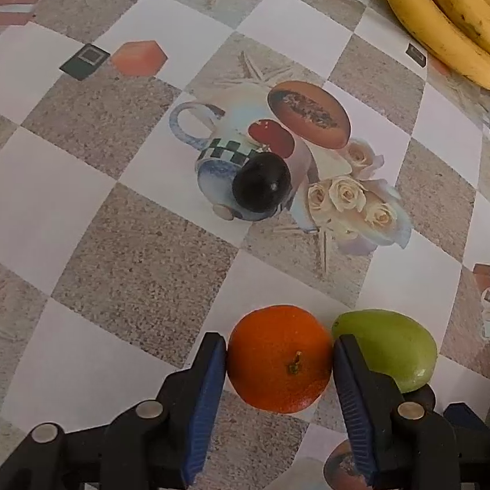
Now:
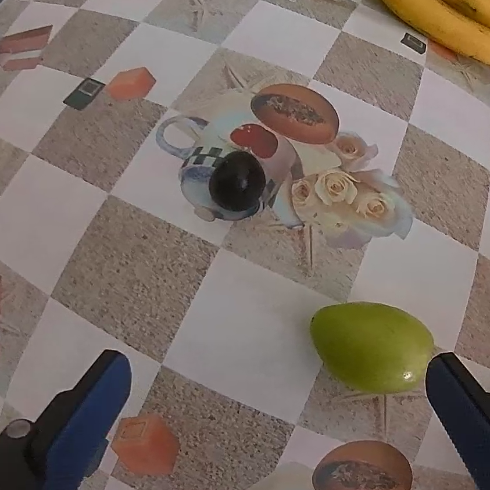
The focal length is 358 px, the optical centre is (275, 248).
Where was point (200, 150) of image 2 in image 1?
[217, 143]
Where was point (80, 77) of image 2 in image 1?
[80, 42]
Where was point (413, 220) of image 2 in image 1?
[411, 230]
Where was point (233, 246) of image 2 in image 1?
[252, 248]
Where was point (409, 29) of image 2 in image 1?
[412, 40]
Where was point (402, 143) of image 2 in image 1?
[405, 156]
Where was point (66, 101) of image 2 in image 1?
[63, 68]
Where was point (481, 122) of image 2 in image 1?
[470, 141]
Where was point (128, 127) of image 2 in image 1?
[137, 107]
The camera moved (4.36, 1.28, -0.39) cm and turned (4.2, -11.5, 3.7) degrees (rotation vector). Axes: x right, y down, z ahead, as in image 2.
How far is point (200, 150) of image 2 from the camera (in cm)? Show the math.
In image 1: (217, 143)
Lens distortion: small
With the camera's turn undone = (217, 143) rotated by (-4.2, 11.5, -3.7) degrees = (284, 174)
Shift in x = 284 − 200 = 84 px
Pixels from centre = 284 − 275 = 9 px
Depth = (focal length × move right − pixels from centre × move ahead) ÷ shift = (358 × 4.36 − 9 × (-0.39)) ÷ 84 = (1560.88 − (-3.51)) ÷ 84 = 1564.39 ÷ 84 = 18.6 cm
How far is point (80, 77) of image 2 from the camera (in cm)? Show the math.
In image 1: (80, 42)
Lens distortion: too large to triangulate
Estimated depth ≈ 19.1 cm
